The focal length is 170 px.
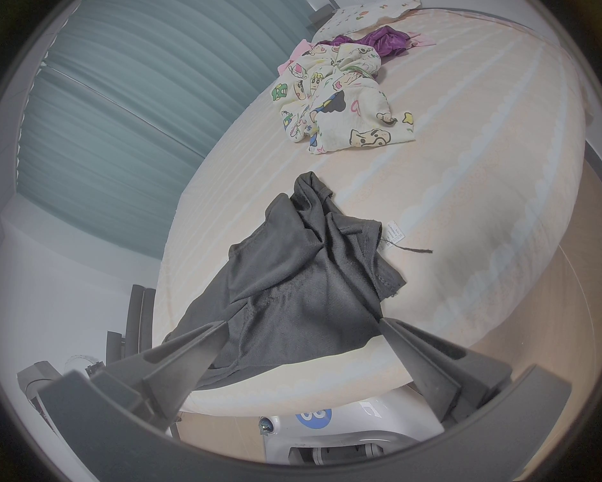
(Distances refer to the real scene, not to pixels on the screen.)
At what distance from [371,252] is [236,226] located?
26.5cm

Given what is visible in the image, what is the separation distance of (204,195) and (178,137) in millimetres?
1180

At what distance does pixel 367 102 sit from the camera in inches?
6.38

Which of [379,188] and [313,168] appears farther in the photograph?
[313,168]

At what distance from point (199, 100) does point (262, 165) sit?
1409 mm

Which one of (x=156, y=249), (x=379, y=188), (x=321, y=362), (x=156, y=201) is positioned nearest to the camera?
(x=321, y=362)

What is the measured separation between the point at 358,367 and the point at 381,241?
10.8 cm

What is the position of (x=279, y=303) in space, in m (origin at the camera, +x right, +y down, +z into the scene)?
(-0.022, 0.064, 0.163)

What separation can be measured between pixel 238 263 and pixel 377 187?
7.87 inches

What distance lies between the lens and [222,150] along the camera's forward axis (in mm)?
751

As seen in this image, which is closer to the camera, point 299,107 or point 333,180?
point 333,180

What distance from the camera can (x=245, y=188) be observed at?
352 millimetres

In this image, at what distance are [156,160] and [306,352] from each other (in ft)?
6.300

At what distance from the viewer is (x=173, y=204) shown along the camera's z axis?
60.45 inches

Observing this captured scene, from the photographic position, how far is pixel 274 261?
0.177 metres

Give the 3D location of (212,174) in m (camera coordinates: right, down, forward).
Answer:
(-0.387, -0.291, 0.642)

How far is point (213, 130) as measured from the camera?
1.212 metres

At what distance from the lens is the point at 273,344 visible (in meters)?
0.144

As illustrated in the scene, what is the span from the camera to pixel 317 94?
222mm

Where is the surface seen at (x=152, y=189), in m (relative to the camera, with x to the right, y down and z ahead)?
(-1.542, -0.537, 1.308)

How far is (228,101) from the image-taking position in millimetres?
1079

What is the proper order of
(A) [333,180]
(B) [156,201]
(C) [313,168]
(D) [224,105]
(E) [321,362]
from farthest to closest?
(B) [156,201], (D) [224,105], (C) [313,168], (A) [333,180], (E) [321,362]

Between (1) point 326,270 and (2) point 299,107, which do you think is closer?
(1) point 326,270
